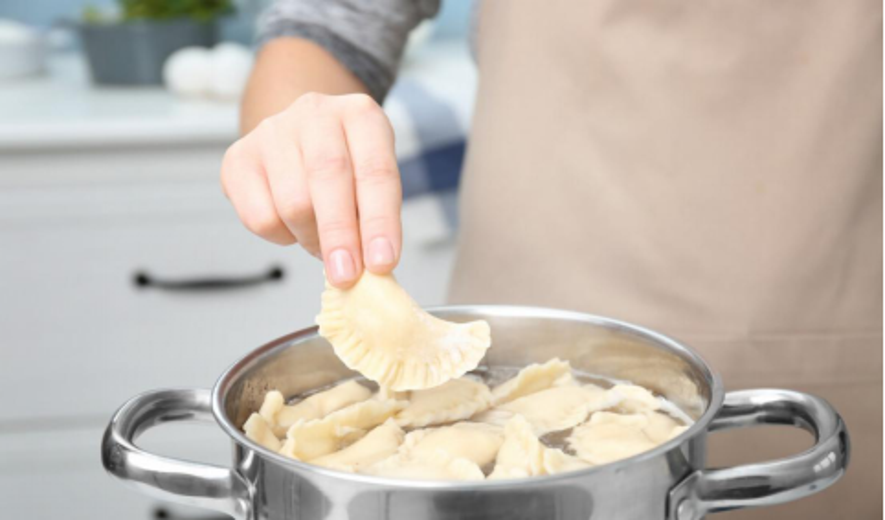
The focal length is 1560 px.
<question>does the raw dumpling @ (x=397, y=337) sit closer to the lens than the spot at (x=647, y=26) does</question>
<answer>Yes</answer>
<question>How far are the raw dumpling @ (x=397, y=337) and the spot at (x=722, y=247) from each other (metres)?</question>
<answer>Roughly 0.405 metres in a straight line.</answer>
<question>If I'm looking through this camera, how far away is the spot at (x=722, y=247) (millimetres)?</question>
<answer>1064 millimetres.</answer>
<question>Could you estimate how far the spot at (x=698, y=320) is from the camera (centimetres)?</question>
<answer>Estimated at 108.3 centimetres.</answer>
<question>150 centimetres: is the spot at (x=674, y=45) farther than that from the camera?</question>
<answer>No</answer>
